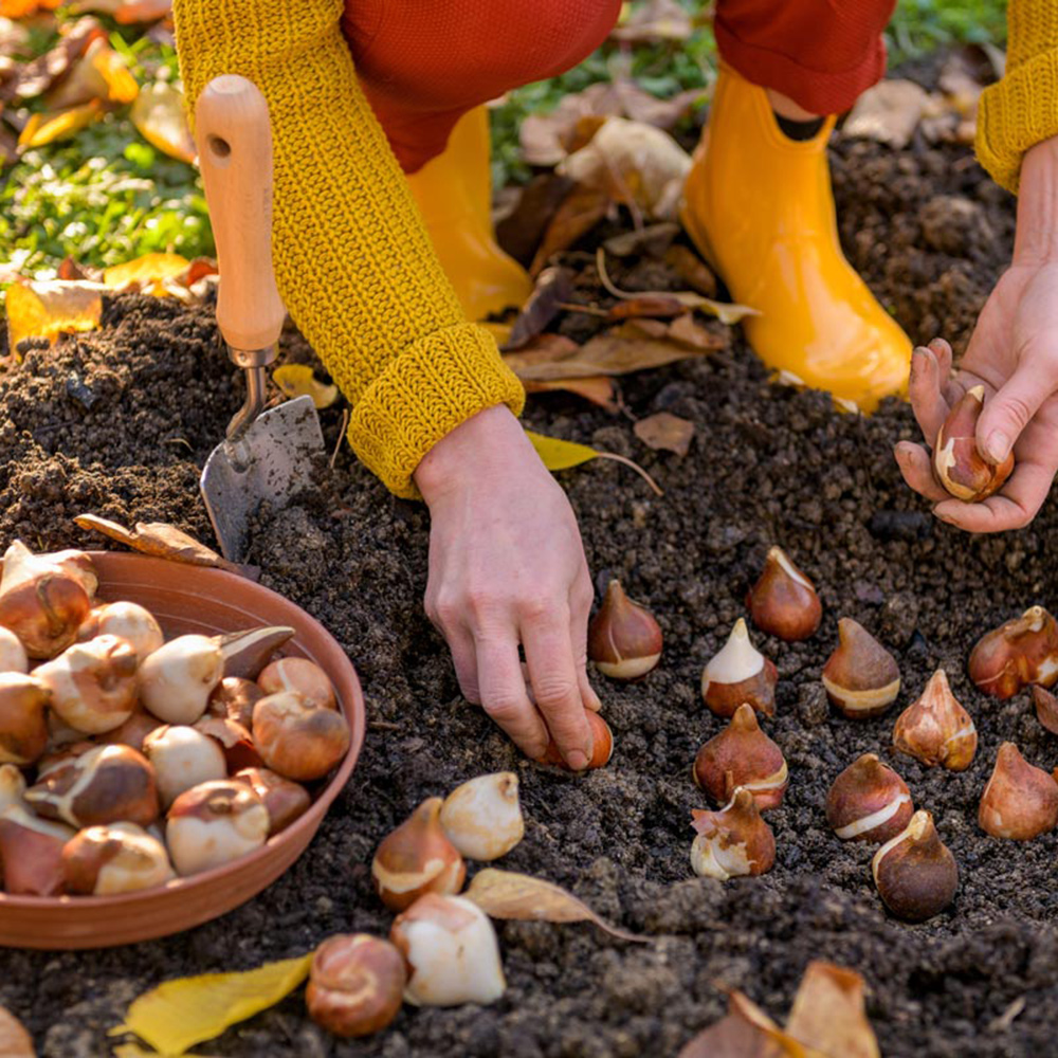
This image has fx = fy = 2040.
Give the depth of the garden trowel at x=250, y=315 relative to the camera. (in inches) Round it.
Approx. 37 inches

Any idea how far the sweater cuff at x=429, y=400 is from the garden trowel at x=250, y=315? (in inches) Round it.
Approx. 4 inches

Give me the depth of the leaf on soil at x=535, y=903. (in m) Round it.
Approx. 0.87 meters

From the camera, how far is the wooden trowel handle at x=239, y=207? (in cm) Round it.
Approx. 91 centimeters

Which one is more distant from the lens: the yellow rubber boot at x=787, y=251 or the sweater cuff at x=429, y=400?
The yellow rubber boot

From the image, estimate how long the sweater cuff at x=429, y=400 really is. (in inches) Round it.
Approx. 3 inches

